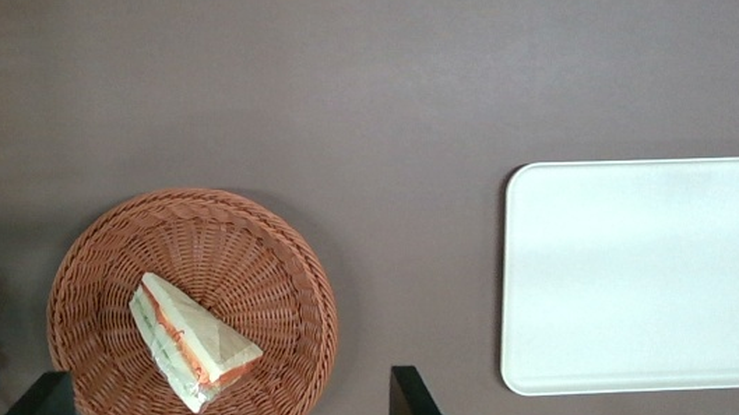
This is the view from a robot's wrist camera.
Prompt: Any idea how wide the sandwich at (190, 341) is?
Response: It's about 7.1 cm across.

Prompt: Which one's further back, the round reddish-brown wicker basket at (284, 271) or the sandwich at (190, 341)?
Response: The round reddish-brown wicker basket lies farther out.

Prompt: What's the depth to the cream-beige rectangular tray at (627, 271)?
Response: It's 60.2 cm away.

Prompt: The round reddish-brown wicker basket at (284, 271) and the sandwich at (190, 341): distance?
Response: Somewhere around 12.8 cm.

